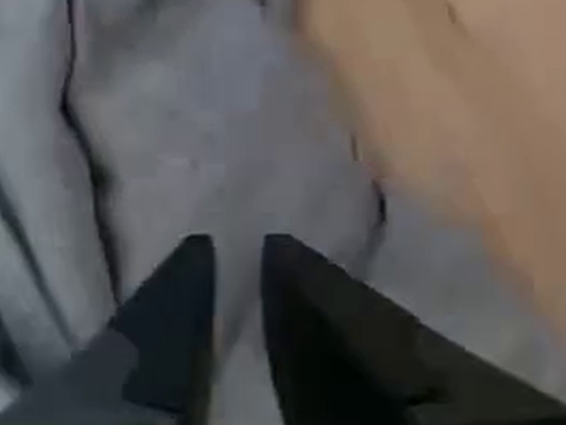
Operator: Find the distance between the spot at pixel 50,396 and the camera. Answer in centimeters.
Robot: Close to 6.0cm.
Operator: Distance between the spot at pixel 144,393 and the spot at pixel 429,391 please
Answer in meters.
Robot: Approximately 0.025m.
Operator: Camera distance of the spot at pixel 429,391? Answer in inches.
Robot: I'd say 2.6in.
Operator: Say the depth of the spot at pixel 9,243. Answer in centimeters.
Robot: That's 15.5cm.
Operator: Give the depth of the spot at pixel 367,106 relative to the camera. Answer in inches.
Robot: Looks like 6.1in.
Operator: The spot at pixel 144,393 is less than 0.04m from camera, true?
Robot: No.
